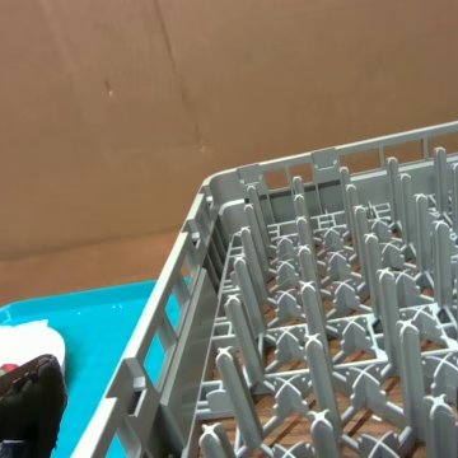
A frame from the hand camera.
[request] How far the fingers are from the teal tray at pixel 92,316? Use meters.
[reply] 0.436
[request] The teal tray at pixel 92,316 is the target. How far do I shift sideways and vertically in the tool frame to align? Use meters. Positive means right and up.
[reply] -0.197, -0.222
